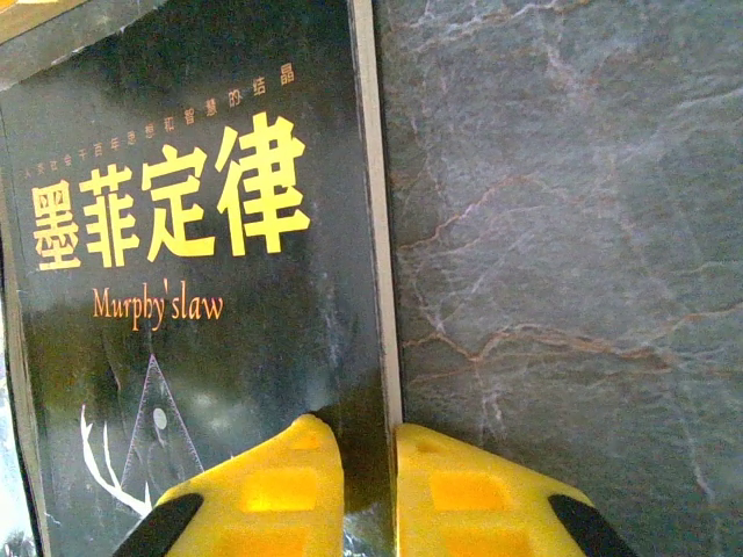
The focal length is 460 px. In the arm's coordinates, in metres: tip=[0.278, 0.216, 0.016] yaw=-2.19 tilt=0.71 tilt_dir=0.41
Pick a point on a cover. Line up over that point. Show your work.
Cover: at (189, 231)
Spot straight below the gripper: (378, 445)
Error right in the picture: about -0.047 m
Error up in the picture: about 0.044 m
Picture right, in the arm's axes = (cos(yaw), sin(yaw)) = (cos(-2.19), sin(-2.19)) = (-0.580, -0.814)
Picture up, in the arm's axes = (-sin(yaw), cos(yaw)) = (0.814, -0.580)
Move = error right * picture right + error up * picture up = -0.047 * (-0.580, -0.814) + 0.044 * (0.814, -0.580) = (0.063, 0.013) m
Goal = tip + move = (0.278, 0.216) + (0.063, 0.013) = (0.341, 0.229) m
Distance to move = sqrt(0.063^2 + 0.013^2) = 0.064 m
Lined up before moving (within 0.02 m)? 0.064 >= 0.02, so no
